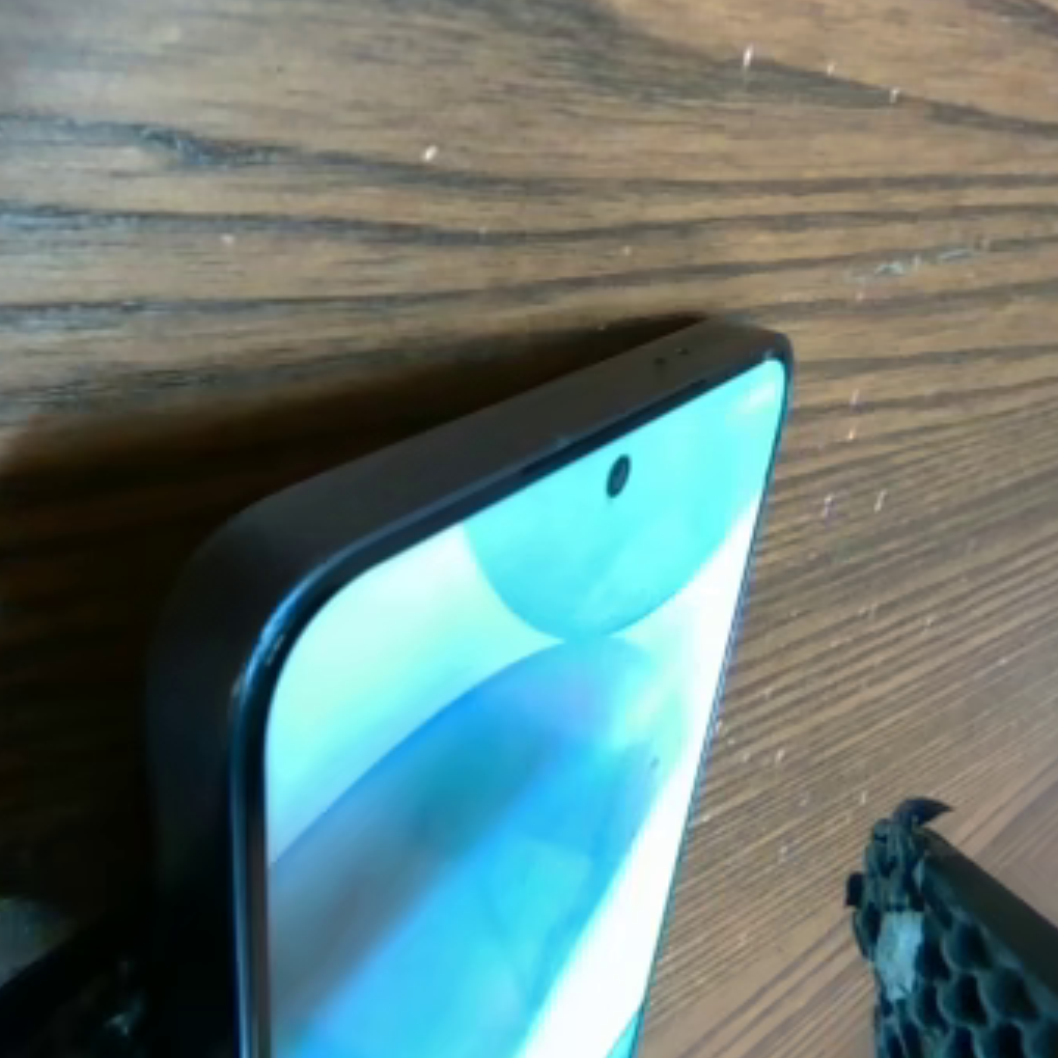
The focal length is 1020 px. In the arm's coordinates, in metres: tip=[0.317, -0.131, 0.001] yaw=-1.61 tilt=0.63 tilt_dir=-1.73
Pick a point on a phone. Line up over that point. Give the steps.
Phone: pixel (446, 633)
Where the gripper would land: (518, 884)
Offset right in the picture ≈ -0.008 m
Offset up in the picture ≈ 0.035 m
Picture right, in the arm's axes = (cos(yaw), sin(yaw)) = (cos(-1.61), sin(-1.61)) = (-0.039, -0.999)
Picture up, in the arm's axes = (-sin(yaw), cos(yaw)) = (0.999, -0.039)
Move = offset right × picture right + offset up × picture up = -0.008 × (-0.039, -0.999) + 0.035 × (0.999, -0.039) = (0.035, 0.007) m
Goal = tip + move = (0.317, -0.131) + (0.035, 0.007) = (0.352, -0.124) m
Length of the move = √(0.035² + 0.007²) = 0.036 m
Already lined up (within 0.02 m)? 0.036 ≥ 0.02, so no
